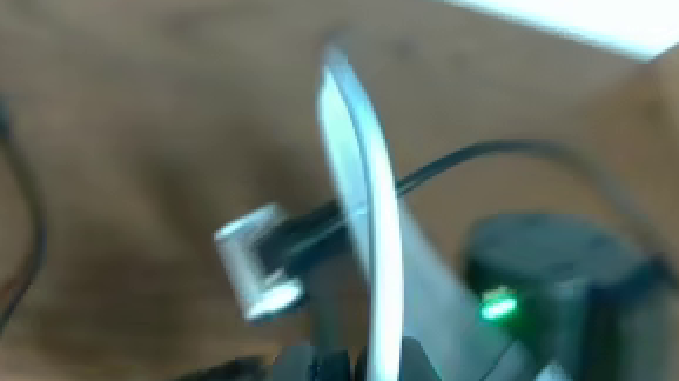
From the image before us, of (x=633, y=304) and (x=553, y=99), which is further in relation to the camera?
(x=553, y=99)

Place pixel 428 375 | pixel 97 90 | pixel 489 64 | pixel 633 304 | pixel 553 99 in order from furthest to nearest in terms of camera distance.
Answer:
pixel 553 99 > pixel 489 64 > pixel 97 90 > pixel 633 304 > pixel 428 375

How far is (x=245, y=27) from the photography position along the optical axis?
0.581 meters

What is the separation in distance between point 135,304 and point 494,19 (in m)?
0.511

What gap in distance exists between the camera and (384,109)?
0.643 m

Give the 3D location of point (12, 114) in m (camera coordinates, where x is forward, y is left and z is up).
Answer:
(0.447, 0.191, 0.045)

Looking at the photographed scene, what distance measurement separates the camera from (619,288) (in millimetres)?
238

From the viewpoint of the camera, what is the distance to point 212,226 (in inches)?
19.75

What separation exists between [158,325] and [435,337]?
0.253 metres

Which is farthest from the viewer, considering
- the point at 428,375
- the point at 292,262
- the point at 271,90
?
the point at 271,90

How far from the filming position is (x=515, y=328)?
0.813 ft

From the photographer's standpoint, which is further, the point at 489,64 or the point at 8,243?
the point at 489,64

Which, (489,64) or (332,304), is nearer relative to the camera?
(332,304)

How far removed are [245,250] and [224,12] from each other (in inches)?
12.40

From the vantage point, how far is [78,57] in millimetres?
486

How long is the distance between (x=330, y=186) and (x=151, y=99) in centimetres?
14.7

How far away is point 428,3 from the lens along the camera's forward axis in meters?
0.738

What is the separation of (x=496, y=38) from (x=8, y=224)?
1.747 ft

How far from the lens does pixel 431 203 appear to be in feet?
2.078

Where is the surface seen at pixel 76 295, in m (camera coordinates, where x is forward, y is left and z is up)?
(0.434, 0.146, -0.057)

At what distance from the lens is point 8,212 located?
16.77 inches

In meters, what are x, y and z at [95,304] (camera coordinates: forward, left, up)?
(0.439, 0.137, -0.063)

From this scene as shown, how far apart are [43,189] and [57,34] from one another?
4.21 inches
